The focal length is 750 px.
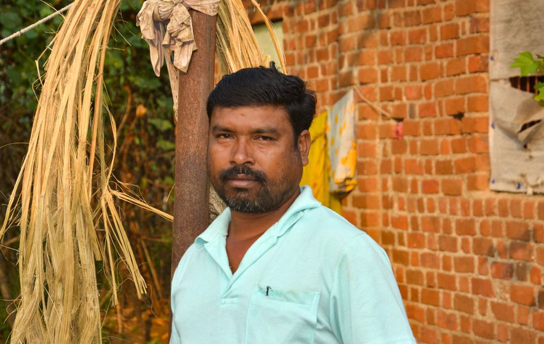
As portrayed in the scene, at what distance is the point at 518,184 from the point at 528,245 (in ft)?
1.08

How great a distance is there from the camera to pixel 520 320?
389 cm

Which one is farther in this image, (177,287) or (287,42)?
(287,42)

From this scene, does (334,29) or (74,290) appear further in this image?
(334,29)

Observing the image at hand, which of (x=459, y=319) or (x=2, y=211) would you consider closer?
(x=459, y=319)

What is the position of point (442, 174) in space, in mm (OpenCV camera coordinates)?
(998, 16, 4391)

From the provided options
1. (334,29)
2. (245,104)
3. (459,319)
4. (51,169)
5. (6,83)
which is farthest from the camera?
(6,83)

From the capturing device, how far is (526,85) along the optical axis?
4043mm

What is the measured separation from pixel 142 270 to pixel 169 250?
404 mm

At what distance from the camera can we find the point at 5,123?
261 inches

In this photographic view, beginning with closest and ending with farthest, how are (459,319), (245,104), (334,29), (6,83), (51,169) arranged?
(245,104) < (51,169) < (459,319) < (334,29) < (6,83)

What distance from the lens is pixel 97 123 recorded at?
245 cm

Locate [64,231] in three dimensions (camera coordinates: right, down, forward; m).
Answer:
(-0.64, 0.18, 2.32)

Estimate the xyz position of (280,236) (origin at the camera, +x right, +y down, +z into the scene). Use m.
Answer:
(0.02, 0.16, 1.83)

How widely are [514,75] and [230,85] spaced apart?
251 centimetres

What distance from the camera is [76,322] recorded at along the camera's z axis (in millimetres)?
2379

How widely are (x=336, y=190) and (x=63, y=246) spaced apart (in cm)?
291

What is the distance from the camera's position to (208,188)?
94.5 inches

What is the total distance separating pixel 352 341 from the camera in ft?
5.18

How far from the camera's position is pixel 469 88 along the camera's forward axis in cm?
423

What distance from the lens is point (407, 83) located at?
4613 millimetres

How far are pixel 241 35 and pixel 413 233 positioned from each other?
7.67 feet

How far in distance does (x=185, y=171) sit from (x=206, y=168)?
0.07m
